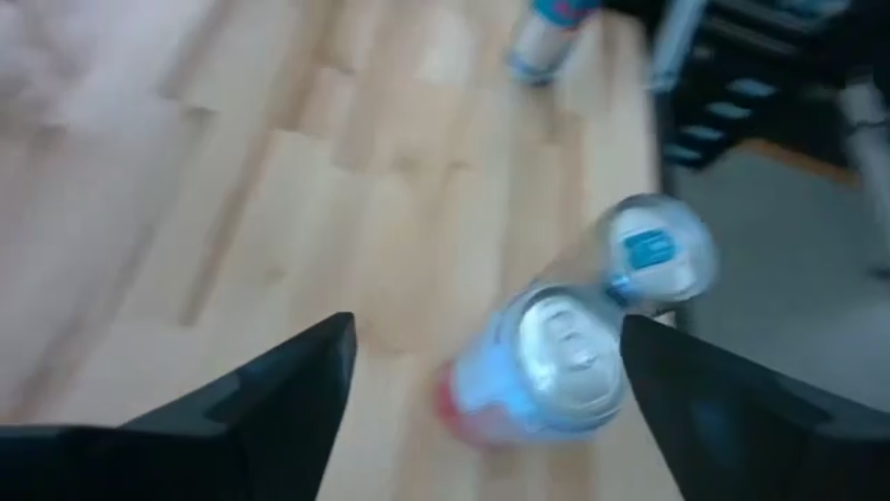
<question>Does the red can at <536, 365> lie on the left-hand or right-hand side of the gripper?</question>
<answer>right</answer>
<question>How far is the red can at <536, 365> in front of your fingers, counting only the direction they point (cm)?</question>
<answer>5.3</answer>
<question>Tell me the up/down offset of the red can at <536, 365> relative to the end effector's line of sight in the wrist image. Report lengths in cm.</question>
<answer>down by 4.4</answer>
